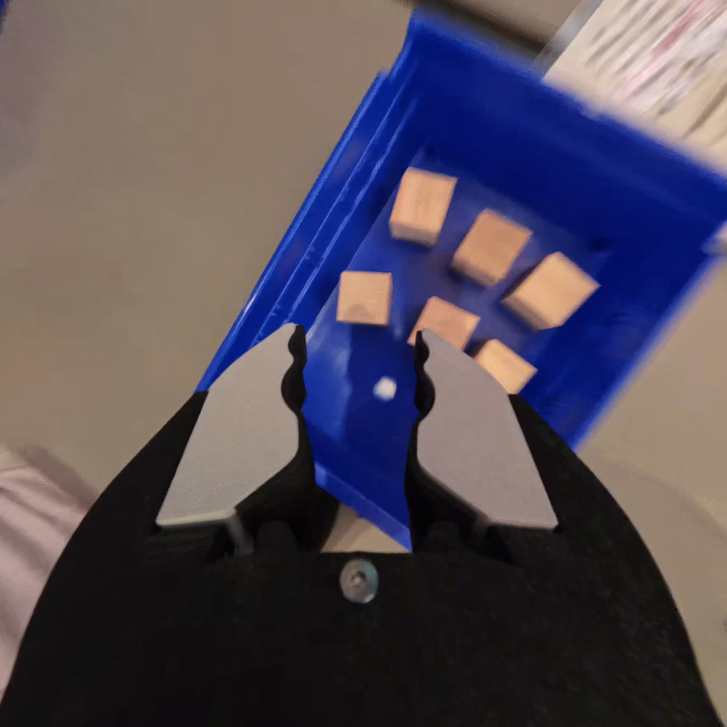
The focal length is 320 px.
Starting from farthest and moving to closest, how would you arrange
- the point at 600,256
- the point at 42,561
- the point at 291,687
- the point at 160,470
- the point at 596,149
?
the point at 42,561 → the point at 600,256 → the point at 596,149 → the point at 160,470 → the point at 291,687

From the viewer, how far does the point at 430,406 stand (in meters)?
0.088

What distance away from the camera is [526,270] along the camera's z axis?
0.270 m

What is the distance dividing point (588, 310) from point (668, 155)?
102 mm

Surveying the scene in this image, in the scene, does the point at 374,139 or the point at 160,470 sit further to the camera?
the point at 374,139

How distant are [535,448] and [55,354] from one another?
0.464 metres

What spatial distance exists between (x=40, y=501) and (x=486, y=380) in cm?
50.3

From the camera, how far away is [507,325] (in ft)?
0.914

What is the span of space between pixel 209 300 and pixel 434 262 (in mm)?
221

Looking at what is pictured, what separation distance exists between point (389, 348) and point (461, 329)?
0.071 m

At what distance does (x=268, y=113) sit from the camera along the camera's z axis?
0.298m

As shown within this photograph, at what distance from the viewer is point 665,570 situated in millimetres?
273

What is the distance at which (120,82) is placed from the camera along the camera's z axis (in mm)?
318

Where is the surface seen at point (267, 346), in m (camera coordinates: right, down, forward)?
(-0.032, -0.006, 0.109)

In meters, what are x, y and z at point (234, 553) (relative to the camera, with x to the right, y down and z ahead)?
(-0.026, 0.038, 0.065)

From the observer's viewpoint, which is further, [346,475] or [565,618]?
[346,475]

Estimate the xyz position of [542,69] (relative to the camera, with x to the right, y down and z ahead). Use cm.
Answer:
(14.8, -24.3, 26.2)

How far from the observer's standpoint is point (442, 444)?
0.076m

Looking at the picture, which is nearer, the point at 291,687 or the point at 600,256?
the point at 291,687

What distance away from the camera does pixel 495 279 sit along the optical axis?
24.5 centimetres

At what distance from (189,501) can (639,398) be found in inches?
13.13

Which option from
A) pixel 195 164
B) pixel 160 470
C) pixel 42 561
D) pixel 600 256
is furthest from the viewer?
pixel 42 561

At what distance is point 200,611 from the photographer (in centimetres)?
4.6
